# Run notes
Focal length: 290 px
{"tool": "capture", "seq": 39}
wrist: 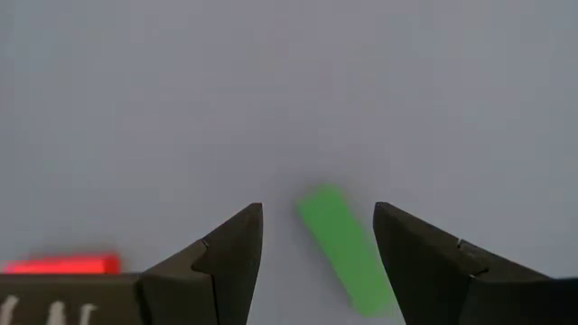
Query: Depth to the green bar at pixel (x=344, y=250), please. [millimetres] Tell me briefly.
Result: Depth: 163 mm.
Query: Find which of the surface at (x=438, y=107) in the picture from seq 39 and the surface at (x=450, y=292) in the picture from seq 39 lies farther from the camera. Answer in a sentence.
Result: That would be the surface at (x=438, y=107) in the picture from seq 39.
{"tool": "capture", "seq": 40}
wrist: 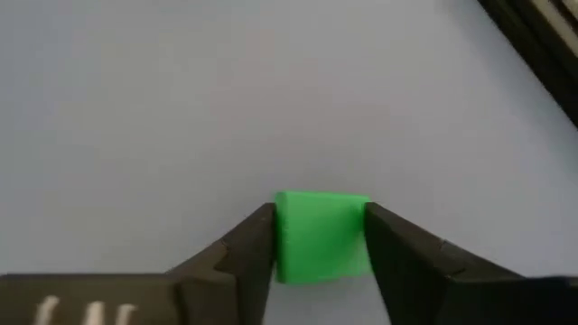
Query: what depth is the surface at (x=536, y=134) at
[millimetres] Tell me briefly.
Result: 139 mm, roughly.
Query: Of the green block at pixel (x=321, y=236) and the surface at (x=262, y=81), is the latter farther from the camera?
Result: yes
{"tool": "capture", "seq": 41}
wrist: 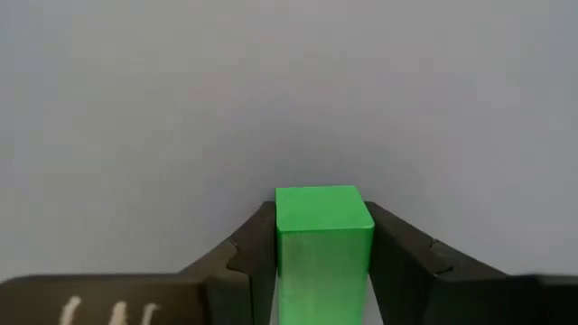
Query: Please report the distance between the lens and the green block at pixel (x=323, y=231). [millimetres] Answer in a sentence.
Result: It's 87 mm away.
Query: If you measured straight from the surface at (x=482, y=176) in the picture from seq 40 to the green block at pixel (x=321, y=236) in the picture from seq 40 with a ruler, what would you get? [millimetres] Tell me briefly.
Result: About 87 mm, straight-line.
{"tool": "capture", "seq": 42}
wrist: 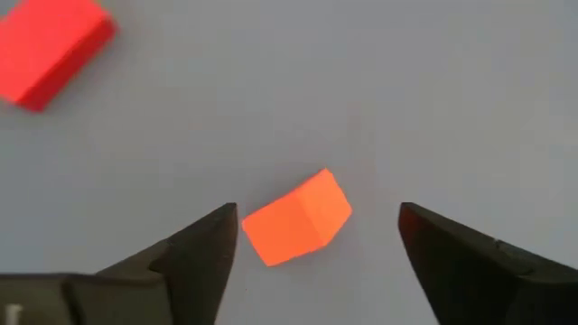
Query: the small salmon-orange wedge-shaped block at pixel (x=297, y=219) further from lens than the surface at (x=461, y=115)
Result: no
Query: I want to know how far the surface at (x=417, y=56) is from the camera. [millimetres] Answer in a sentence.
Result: I'd say 194 mm.
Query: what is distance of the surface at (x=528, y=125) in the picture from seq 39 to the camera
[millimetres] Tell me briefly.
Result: 173 mm or so.
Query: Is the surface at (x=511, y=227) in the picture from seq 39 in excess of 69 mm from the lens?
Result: yes
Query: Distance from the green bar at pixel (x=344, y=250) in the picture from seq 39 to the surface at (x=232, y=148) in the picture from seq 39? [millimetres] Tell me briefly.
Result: Roughly 90 mm in a straight line.
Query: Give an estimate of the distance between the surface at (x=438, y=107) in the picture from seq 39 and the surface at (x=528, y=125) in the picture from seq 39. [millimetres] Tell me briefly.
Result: roughly 54 mm
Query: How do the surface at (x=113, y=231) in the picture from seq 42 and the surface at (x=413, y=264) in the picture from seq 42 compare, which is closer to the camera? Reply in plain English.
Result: Looks like the surface at (x=413, y=264) in the picture from seq 42.
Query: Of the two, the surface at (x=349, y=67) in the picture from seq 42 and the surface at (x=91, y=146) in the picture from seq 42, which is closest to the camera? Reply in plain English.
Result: Looks like the surface at (x=91, y=146) in the picture from seq 42.
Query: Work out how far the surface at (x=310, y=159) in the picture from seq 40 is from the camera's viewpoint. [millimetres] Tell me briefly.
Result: About 126 mm.
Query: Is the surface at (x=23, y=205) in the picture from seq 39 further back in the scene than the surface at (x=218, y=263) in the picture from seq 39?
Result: yes
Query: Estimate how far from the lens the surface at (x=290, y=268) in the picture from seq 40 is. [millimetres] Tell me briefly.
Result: About 93 mm.
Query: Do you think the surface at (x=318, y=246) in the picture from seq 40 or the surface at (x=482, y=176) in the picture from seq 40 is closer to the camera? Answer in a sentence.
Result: The surface at (x=318, y=246) in the picture from seq 40 is closest.
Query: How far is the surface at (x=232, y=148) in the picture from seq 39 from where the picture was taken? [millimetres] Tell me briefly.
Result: About 183 mm.
